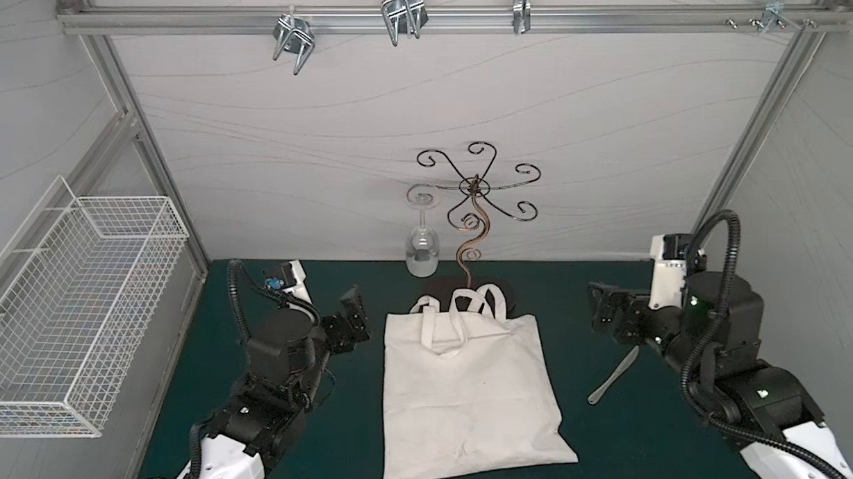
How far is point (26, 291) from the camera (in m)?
0.677
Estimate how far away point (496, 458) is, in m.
0.875
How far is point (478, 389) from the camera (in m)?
0.954
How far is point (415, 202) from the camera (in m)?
0.879
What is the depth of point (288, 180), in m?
1.098
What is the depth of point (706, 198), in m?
1.139
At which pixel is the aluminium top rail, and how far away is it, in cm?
(71, 17), 78.1 cm
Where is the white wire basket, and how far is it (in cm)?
(48, 342), 69.7 cm
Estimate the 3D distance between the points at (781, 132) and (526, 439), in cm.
75.7
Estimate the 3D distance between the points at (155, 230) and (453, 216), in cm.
45.6
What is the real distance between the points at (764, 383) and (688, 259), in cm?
15.6
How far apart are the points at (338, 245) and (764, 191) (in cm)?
90.4
